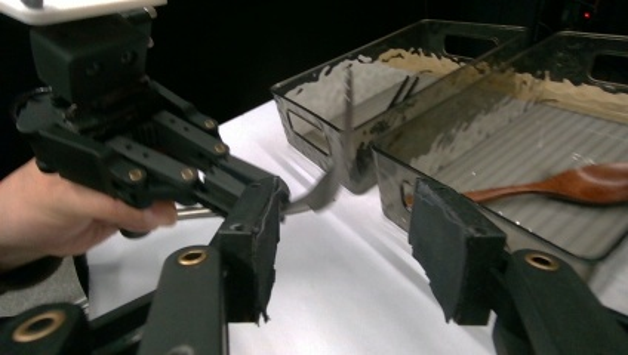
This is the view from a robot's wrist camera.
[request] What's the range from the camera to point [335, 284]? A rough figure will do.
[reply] Close to 25 cm.
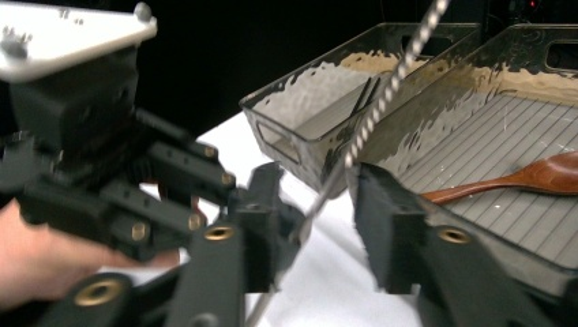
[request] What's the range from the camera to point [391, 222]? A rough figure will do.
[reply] Close to 7 cm.
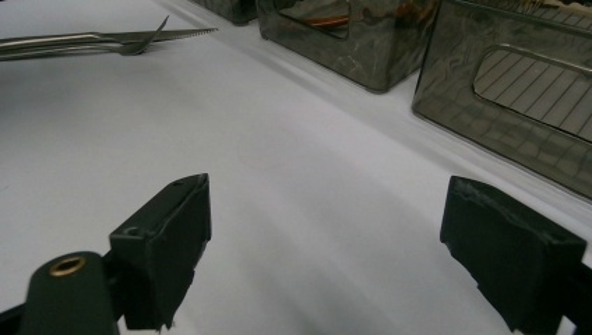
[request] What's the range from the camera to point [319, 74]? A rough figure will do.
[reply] Close to 25 cm.
